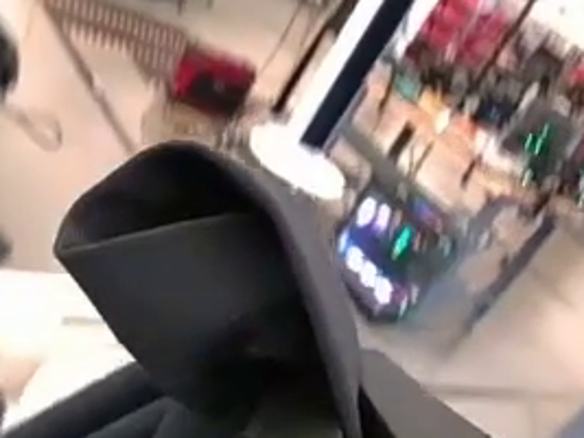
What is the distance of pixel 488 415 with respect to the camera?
3362 mm

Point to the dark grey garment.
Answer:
(219,287)

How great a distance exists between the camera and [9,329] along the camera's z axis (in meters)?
0.570

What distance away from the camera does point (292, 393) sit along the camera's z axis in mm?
84

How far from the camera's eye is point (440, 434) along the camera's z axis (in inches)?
2.88

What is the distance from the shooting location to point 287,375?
9.1 cm

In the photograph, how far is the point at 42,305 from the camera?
607 mm
